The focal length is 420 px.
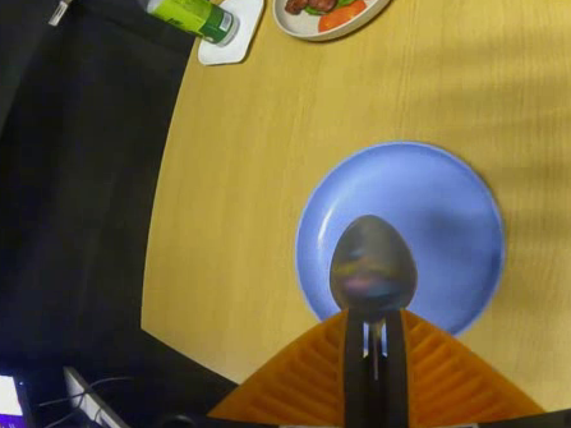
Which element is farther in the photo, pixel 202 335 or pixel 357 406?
pixel 202 335

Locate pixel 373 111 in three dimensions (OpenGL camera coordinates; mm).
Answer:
(89, 121, -413)

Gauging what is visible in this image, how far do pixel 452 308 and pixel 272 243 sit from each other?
229 mm

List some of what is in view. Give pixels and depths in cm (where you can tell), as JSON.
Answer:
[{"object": "blue plate", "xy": [446, 214], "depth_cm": 33.6}, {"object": "spoon", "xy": [372, 267]}]

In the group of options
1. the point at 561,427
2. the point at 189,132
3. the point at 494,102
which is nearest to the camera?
the point at 561,427

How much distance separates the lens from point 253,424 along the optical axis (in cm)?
7.8

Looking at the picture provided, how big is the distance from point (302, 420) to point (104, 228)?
39.97 inches

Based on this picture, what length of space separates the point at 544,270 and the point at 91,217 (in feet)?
3.189

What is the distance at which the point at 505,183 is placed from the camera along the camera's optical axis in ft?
1.016

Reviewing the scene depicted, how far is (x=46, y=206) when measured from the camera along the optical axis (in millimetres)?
896

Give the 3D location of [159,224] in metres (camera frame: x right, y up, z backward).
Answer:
(-0.209, -0.024, -0.672)

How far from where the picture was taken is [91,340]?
981 millimetres

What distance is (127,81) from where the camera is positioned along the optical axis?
97.8 cm

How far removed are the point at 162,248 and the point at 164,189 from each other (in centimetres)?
10.9

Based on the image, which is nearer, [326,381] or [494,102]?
[326,381]

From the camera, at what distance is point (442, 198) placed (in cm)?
33.8

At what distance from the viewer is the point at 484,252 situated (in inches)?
12.04

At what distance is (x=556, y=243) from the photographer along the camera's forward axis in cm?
27.4
